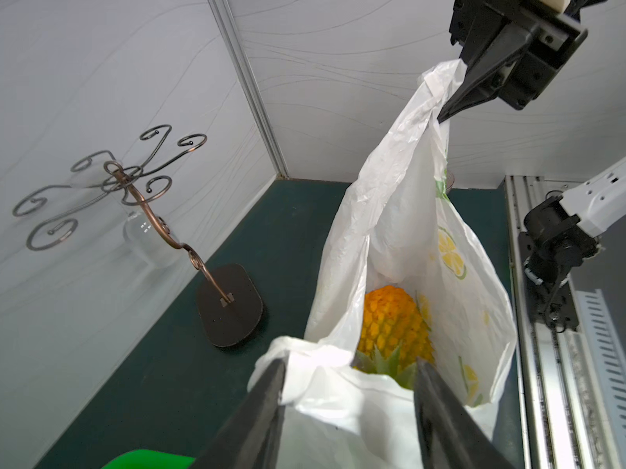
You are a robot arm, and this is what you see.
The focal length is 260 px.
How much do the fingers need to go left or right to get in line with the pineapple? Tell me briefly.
Best guess: 0.065 metres right.
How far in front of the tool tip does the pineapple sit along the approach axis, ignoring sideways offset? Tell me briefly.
Estimated 0.208 metres.
